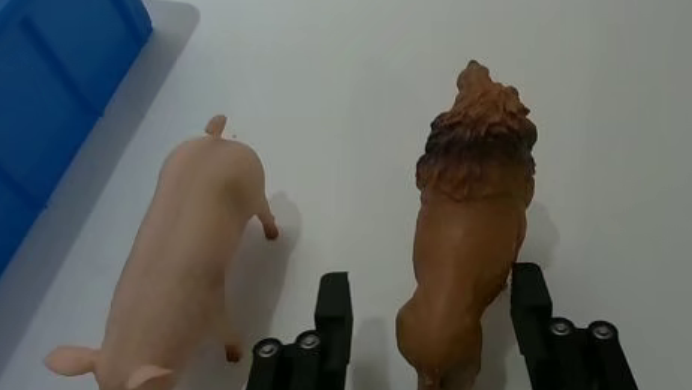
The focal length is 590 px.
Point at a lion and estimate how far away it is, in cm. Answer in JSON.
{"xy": [463, 231], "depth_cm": 15.8}
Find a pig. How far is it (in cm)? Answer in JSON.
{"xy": [177, 260], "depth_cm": 16.0}
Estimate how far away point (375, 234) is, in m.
0.215
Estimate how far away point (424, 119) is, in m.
0.248
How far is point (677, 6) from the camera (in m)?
0.285
